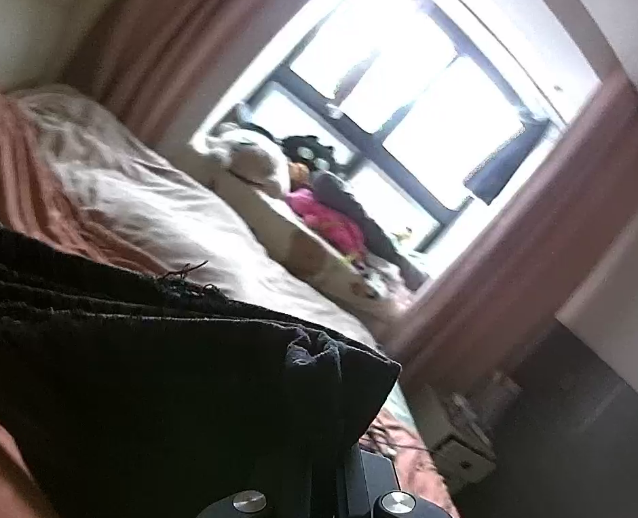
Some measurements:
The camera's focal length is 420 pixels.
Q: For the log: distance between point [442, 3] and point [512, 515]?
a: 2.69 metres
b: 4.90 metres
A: a
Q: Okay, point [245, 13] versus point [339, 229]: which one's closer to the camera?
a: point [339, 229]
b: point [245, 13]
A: b
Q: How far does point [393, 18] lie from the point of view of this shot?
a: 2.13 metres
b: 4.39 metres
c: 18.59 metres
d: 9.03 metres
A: a
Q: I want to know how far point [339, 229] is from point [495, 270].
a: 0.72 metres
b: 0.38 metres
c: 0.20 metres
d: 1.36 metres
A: a
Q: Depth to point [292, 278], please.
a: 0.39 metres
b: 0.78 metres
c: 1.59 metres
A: c
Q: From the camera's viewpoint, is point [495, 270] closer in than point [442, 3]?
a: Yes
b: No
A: a
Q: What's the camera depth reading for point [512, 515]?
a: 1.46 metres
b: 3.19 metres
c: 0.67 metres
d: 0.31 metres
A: a
